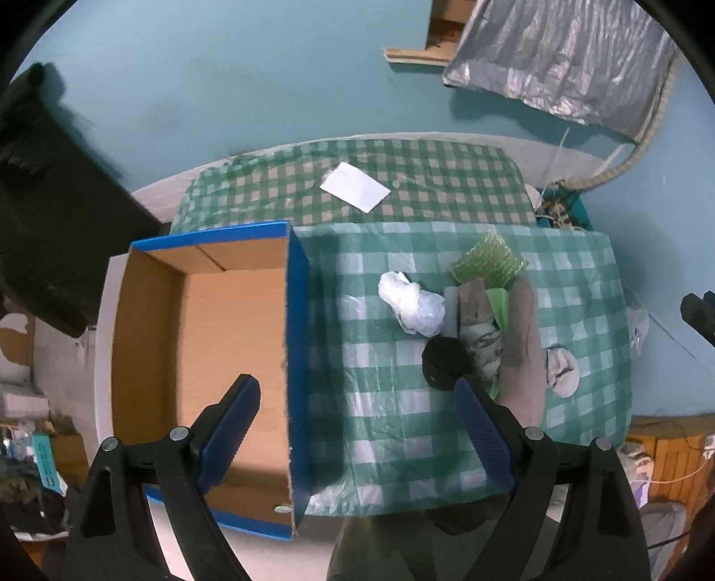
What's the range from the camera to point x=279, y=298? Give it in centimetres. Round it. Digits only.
34
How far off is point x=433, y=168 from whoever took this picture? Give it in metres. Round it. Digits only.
0.79
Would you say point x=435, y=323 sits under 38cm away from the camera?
yes
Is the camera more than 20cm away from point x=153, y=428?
yes
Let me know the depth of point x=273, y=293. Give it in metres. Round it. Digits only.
0.35
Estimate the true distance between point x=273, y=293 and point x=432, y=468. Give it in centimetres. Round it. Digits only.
30
